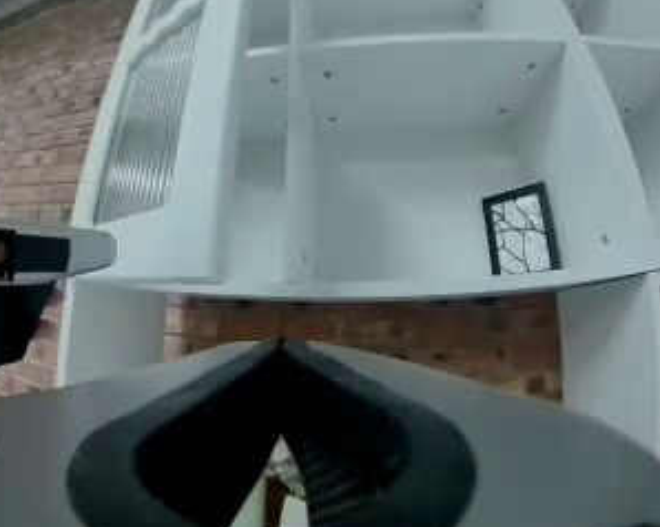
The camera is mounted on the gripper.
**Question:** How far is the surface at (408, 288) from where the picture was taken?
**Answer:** 0.338 m

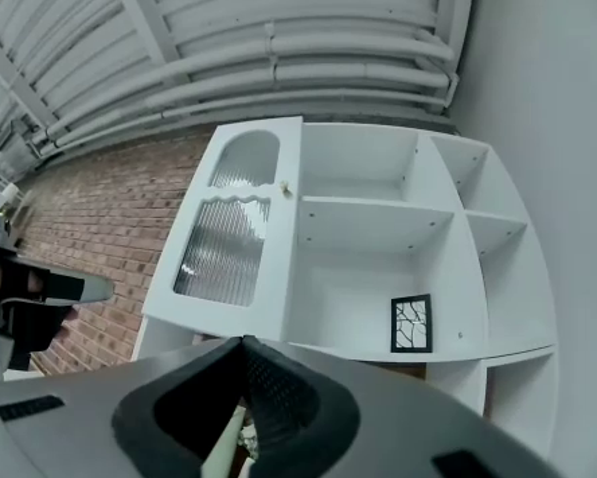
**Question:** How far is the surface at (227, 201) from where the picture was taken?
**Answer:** 0.466 m

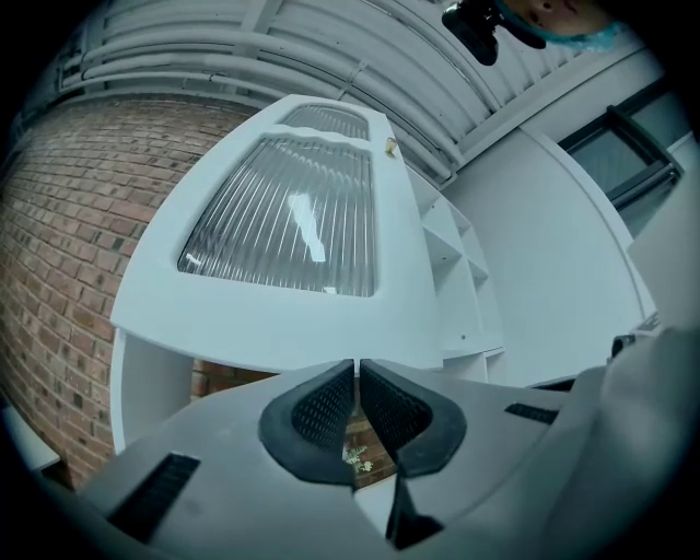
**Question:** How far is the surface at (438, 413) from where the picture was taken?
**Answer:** 0.045 m

